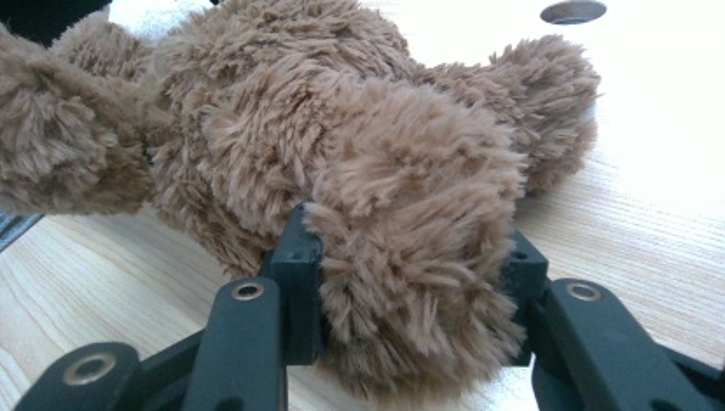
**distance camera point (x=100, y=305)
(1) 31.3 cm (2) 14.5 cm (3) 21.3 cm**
(3)

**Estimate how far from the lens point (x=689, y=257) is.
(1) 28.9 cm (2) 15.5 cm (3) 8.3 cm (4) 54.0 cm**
(2)

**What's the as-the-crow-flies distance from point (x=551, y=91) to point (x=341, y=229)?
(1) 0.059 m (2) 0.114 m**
(2)

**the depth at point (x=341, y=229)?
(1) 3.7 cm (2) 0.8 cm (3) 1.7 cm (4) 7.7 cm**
(4)

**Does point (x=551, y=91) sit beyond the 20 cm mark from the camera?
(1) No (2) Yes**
(1)

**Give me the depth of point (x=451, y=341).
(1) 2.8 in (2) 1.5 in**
(1)

